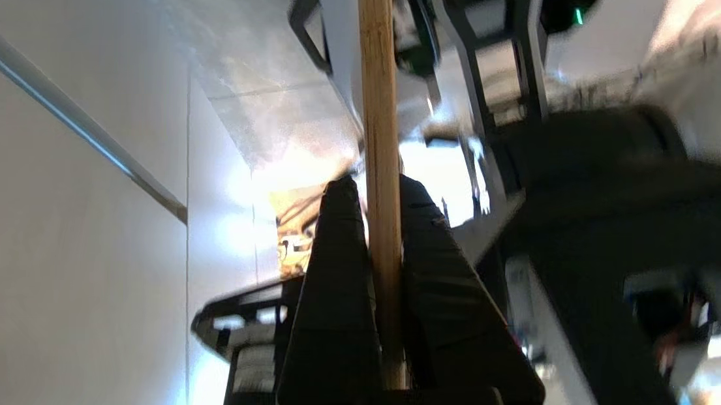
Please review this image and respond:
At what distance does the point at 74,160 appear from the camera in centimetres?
44.8

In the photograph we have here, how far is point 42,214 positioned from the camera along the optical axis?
383mm

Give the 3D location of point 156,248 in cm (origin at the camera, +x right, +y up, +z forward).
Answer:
(-29.8, -6.8, 59.7)

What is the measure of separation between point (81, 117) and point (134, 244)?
0.555ft

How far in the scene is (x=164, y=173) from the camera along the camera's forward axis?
0.68 m

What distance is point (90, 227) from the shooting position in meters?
0.45

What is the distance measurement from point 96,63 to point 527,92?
2.144 ft

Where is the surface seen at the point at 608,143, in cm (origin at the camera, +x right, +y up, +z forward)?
(22.0, 5.3, 38.6)

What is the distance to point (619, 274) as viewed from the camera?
0.30 m

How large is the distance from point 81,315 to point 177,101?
0.51 m

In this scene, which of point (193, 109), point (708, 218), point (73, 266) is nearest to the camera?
point (708, 218)

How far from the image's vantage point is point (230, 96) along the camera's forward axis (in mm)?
1165

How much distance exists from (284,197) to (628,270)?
5.108 ft

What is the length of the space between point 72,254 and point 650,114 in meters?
0.57

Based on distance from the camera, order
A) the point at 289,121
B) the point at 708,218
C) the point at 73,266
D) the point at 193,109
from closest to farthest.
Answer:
the point at 708,218
the point at 73,266
the point at 193,109
the point at 289,121

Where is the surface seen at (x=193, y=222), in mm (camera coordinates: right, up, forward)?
(-309, -38, 763)

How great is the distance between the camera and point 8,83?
0.37 m

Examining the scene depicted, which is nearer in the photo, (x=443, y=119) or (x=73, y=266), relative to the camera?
(x=73, y=266)

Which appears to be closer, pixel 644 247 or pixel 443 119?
pixel 644 247

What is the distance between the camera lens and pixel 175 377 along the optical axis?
1.884 ft

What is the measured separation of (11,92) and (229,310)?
28.5 cm

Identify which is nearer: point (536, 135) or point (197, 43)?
point (536, 135)

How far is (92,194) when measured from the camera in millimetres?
471
